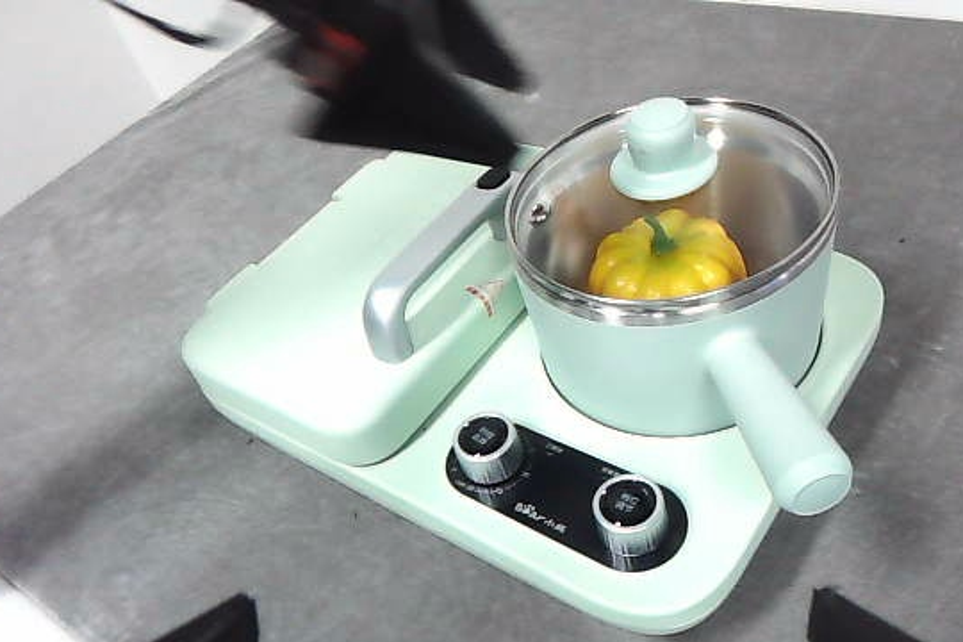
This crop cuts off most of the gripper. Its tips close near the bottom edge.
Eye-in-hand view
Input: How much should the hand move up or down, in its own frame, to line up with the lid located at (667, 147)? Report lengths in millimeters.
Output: Move the gripper 58 millimeters up.
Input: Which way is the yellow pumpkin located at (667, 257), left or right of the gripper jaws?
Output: For the yellow pumpkin located at (667, 257), it's right.
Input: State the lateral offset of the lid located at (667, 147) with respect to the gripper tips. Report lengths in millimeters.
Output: Around 59 millimeters right.
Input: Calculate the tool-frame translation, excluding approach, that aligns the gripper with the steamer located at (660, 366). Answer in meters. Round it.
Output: Go 0.06 meters right and 0.04 meters down.
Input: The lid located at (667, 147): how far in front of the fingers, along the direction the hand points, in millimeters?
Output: 264 millimeters in the pointing direction.
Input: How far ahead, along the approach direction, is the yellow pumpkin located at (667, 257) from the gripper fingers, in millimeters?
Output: Approximately 313 millimeters.
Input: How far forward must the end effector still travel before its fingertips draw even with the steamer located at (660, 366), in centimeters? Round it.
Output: Around 25 centimeters to go.
